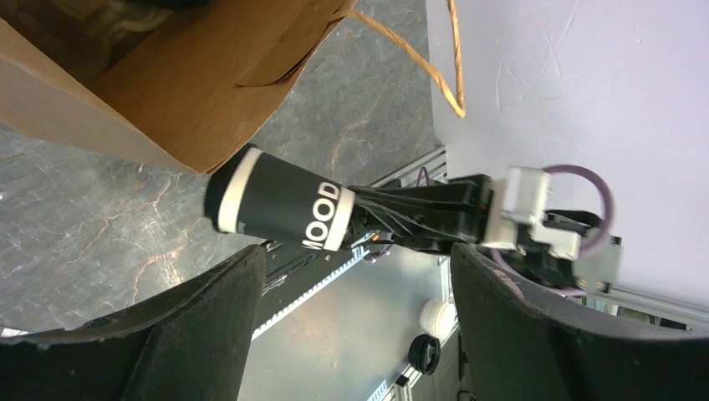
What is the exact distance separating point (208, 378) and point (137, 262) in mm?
367

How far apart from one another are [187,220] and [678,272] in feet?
2.806

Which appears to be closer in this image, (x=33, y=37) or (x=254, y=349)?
(x=33, y=37)

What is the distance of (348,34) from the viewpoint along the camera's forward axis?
1.926 feet

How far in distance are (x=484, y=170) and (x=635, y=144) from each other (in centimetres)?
29.2

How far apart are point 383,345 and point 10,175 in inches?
27.63

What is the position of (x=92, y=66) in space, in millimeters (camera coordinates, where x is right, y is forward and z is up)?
(-243, 324, 123)

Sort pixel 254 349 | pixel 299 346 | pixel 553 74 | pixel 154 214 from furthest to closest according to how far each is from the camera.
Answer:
pixel 553 74
pixel 299 346
pixel 254 349
pixel 154 214

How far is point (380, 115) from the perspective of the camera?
0.683m

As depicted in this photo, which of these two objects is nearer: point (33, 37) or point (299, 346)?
point (33, 37)

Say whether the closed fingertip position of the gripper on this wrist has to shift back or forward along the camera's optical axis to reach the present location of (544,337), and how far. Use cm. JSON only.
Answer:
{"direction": "back", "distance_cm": 7.8}

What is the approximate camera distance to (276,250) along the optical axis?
54.1 centimetres

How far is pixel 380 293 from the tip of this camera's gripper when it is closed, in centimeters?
64.6

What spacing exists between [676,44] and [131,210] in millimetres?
798

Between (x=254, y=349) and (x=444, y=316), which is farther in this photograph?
(x=444, y=316)

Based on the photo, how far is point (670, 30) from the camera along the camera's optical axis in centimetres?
55.8

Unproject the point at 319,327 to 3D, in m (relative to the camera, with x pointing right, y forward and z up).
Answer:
(-0.071, 0.636, -0.221)

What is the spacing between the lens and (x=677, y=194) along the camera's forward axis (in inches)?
24.84

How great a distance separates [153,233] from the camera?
404mm

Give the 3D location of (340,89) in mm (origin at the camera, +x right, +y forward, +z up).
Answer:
(-32, 592, 183)

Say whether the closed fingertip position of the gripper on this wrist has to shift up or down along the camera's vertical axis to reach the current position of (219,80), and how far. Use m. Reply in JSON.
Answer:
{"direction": "up", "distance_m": 0.079}

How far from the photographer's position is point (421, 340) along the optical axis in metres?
0.906

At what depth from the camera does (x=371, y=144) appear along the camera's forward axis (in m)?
0.676

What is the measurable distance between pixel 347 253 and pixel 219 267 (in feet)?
1.837

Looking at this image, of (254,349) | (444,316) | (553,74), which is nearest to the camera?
(254,349)

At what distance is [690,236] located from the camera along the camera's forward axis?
64.5 centimetres

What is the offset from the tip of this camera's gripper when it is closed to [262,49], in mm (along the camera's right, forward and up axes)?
(-47, 31, 95)
